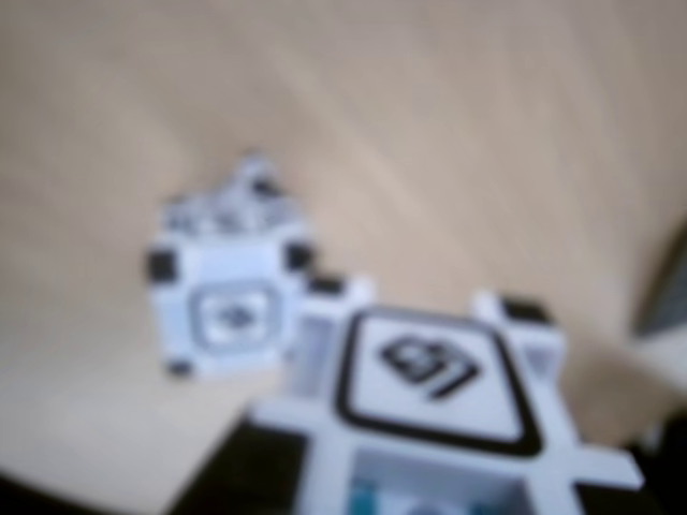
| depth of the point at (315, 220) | 212 mm |
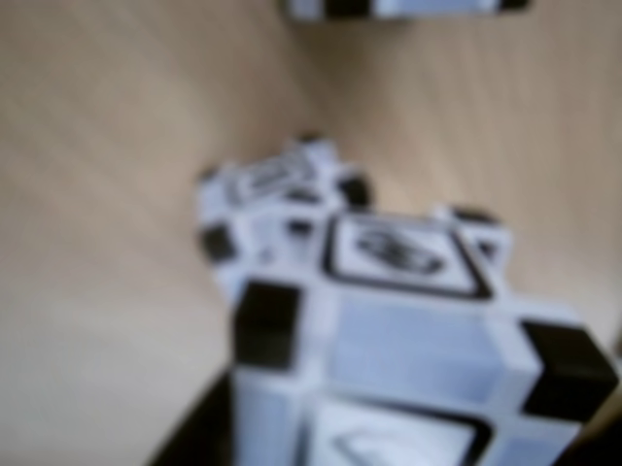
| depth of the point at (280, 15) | 113 mm |
